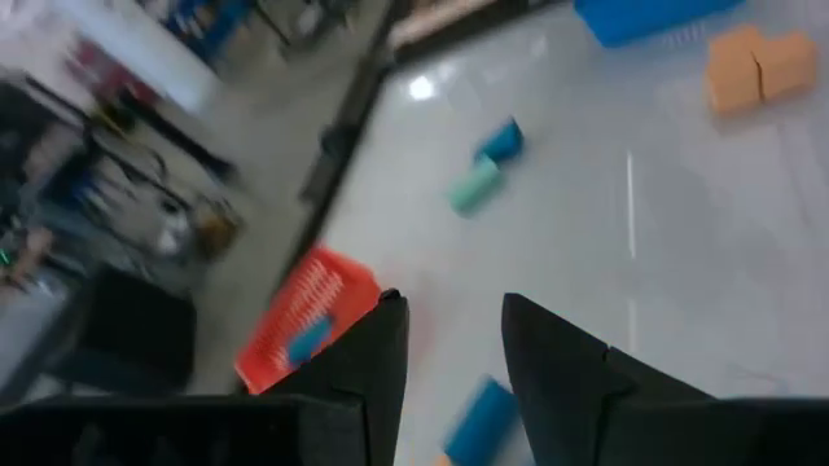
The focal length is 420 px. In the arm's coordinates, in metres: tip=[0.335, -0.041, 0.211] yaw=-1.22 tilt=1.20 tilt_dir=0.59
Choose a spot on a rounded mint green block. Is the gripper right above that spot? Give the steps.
Rounded mint green block: pixel (473, 188)
Spot straight below the gripper: below the image
Gap right in the image ≈ -0.054 m
Gap up in the image ≈ 0.282 m
Image right, in the arm's axes = (cos(yaw), sin(yaw)) = (cos(-1.22), sin(-1.22)) = (0.344, -0.939)
Image up, in the arm's axes = (-sin(yaw), cos(yaw)) = (0.939, 0.344)
Move = gap right × image right + gap up × image up = -0.054 × (0.344, -0.939) + 0.282 × (0.939, 0.344) = (0.246, 0.148) m
Goal = tip + move = (0.335, -0.041) + (0.246, 0.148) = (0.581, 0.107) m
Distance to move = √(0.246² + 0.148²) = 0.287 m
Lined up (within 0.02 m)? 0.287 ≥ 0.02, so no
